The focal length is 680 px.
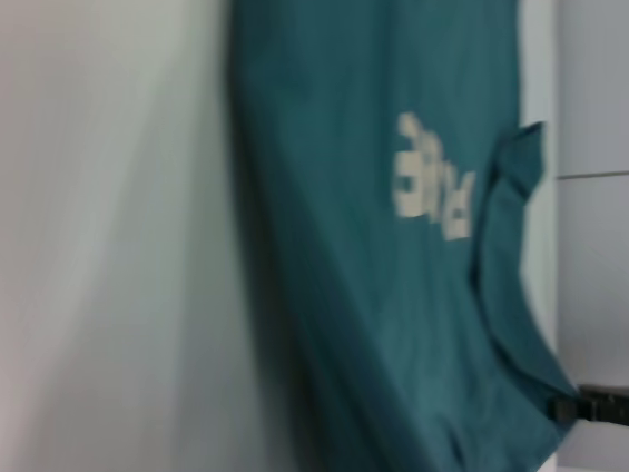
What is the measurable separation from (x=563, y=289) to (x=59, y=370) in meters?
0.880

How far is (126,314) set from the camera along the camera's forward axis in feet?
0.560

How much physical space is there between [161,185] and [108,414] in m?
0.061

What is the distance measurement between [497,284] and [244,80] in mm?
364

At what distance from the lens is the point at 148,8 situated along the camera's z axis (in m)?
0.180

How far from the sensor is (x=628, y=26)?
941 mm

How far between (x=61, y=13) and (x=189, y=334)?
9.1 centimetres

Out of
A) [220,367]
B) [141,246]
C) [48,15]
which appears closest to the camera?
[48,15]

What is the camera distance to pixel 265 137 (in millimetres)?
224

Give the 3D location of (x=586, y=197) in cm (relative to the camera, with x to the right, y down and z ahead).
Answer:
(36.7, -5.2, 93.9)

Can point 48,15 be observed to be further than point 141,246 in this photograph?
No

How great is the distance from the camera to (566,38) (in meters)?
0.973

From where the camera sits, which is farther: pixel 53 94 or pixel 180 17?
pixel 180 17

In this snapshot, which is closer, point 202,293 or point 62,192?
point 62,192

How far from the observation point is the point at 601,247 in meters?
0.925

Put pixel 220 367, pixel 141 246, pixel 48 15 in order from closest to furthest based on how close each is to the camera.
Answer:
pixel 48 15 < pixel 141 246 < pixel 220 367

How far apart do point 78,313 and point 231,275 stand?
64 mm

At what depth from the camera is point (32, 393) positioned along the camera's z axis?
0.145m

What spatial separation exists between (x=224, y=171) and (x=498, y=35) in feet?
1.383

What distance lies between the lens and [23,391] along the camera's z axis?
14.3 centimetres

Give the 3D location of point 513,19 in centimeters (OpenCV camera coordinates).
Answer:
(17.8, -19.5, 61.8)

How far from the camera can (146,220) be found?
0.178m

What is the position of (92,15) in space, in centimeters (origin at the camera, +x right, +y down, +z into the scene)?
(-5.3, -5.3, 16.2)
